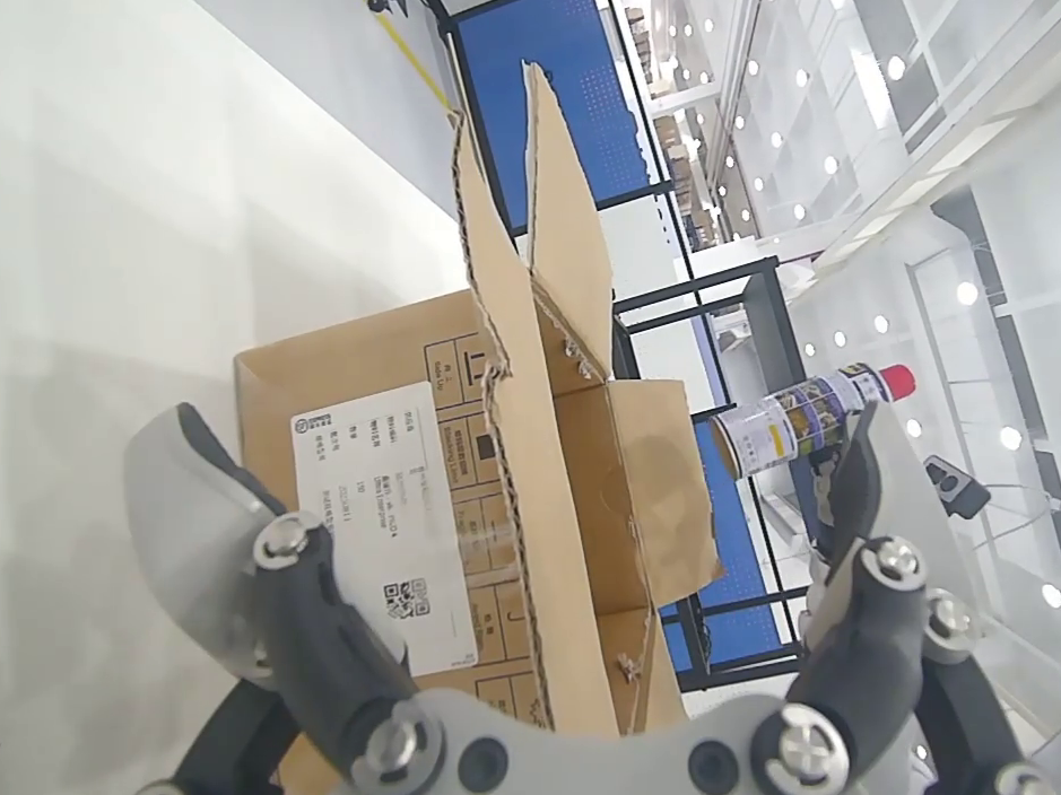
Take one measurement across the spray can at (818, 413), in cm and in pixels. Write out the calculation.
Physical size: about 20.5 cm
Opposite edges: (718, 448), (915, 380)
Apparent size = sqrt((915 - 718)^2 + (448 - 380)^2) = 208 px
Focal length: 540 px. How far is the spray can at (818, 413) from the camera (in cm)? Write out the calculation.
Distance = focal length * physical size / apparent size = 540 * 20.5 / 208 = 53.2 cm
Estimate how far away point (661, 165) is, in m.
3.262
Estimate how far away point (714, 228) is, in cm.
630.7
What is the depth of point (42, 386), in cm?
17.6
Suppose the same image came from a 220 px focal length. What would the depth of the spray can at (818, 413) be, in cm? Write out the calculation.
Distance = focal length * physical size / apparent size = 220 * 20.5 / 208 = 21.7 cm
